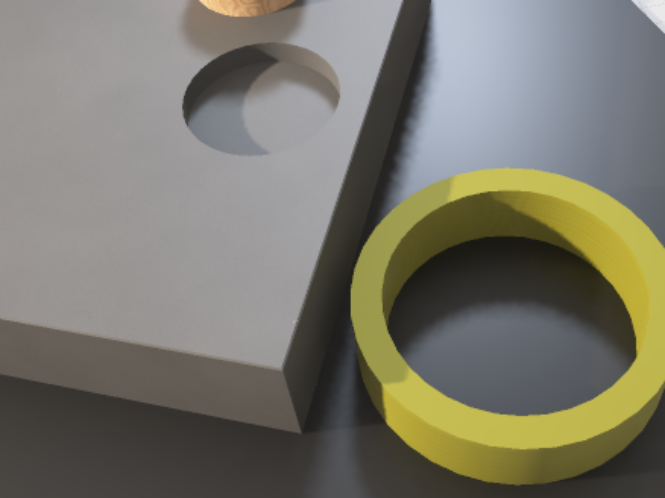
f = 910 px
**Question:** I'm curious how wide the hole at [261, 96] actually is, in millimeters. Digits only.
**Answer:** 52

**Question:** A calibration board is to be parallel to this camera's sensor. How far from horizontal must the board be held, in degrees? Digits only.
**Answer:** 36

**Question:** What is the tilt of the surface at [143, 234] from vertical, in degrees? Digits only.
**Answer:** 90

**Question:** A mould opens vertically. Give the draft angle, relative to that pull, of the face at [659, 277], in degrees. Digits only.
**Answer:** 90

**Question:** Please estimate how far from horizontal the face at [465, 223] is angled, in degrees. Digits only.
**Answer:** 90

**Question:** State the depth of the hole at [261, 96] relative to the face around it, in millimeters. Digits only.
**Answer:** 9

